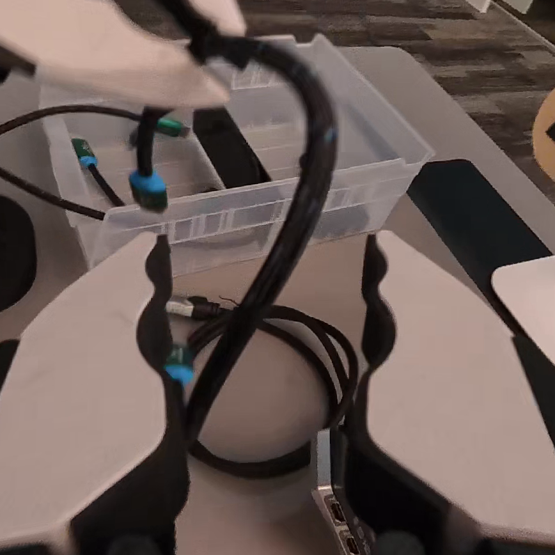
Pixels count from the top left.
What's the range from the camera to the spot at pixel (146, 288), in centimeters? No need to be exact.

10

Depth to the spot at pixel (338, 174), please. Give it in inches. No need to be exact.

16

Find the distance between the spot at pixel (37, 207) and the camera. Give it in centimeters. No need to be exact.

46

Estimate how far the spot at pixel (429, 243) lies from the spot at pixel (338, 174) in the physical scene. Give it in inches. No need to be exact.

7

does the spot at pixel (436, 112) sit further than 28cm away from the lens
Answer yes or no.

Yes.

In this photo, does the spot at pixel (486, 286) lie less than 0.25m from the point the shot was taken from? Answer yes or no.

No.

